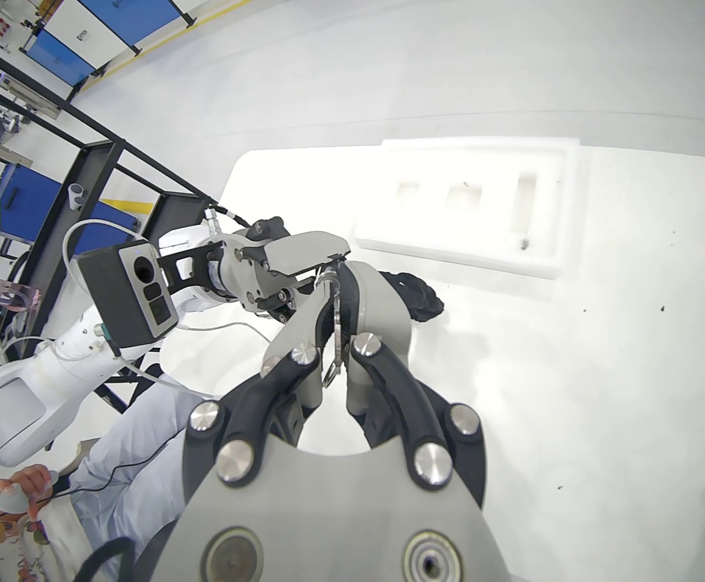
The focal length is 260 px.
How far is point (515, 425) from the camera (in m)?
0.330
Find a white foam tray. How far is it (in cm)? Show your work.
Location: (467, 237)
Edge pixels: (377, 179), (572, 210)
Apparent span = sqrt((572 - 377)**2 + (210 - 179)**2) = 197 px
True span ~ 30.0 cm
Depth = focal length * true span / apparent span = 260 * 30.0 / 197 = 39.6 cm
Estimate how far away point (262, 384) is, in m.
0.075
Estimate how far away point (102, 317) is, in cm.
16.7
